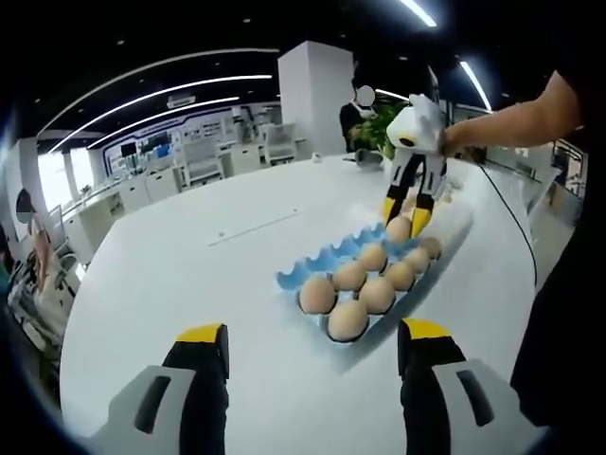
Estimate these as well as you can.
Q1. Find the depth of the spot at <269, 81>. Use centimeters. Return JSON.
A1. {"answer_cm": 424.7}

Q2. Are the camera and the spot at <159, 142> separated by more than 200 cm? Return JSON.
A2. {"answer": true}

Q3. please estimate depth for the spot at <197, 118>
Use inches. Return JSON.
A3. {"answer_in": 171.1}

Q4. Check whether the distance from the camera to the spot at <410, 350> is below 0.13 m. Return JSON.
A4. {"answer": true}

